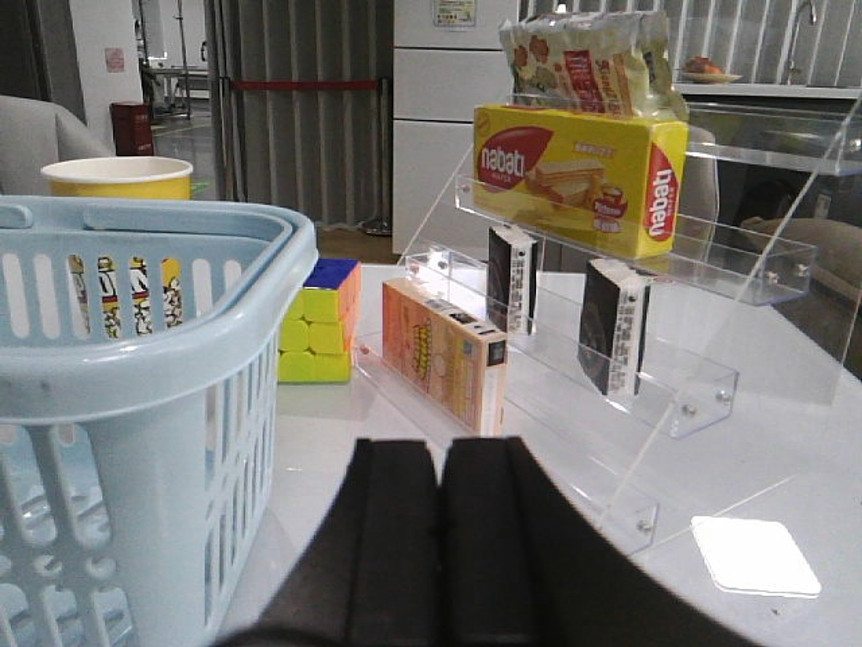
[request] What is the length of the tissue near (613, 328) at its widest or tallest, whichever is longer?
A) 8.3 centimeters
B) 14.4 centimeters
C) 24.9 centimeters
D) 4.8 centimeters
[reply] A
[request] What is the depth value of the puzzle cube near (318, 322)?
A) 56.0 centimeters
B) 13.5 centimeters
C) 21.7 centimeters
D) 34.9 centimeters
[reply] A
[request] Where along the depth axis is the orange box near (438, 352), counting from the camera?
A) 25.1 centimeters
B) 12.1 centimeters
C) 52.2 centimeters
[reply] C
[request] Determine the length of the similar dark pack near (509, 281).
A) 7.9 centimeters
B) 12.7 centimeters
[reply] A
